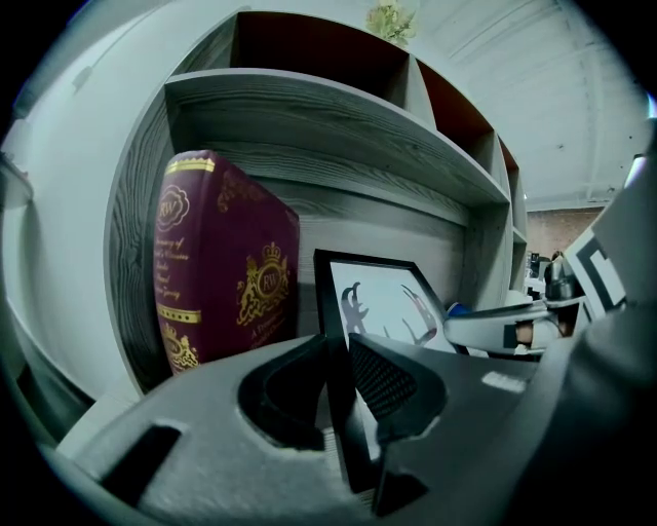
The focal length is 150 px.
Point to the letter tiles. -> can't see any letter tiles
